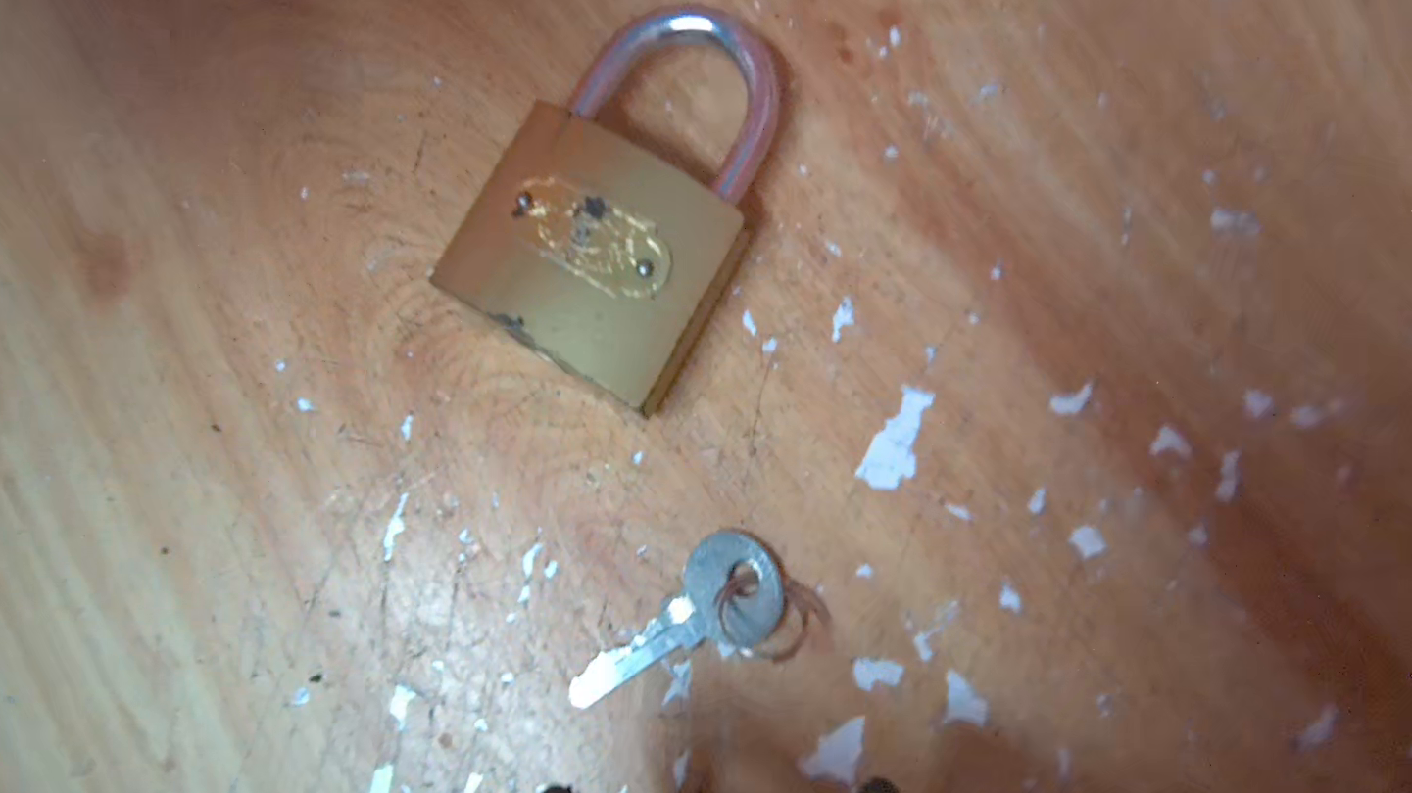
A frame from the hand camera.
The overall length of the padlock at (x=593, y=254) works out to 0.073 m.
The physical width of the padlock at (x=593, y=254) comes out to 0.047 m.
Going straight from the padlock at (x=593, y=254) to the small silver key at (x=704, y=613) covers 0.065 m.
